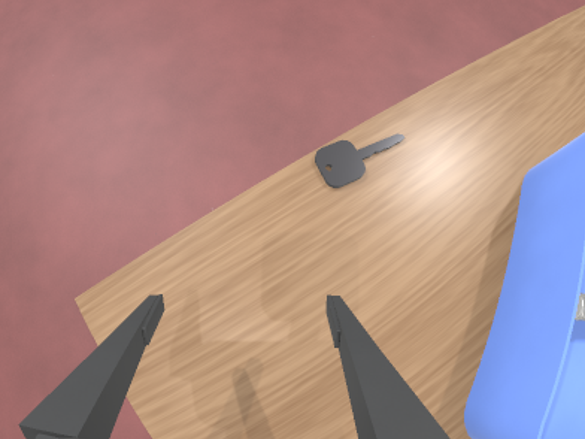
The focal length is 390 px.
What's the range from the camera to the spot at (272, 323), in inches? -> 7.6
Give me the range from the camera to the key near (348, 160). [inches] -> 8.4
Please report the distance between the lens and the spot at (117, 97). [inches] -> 8.8
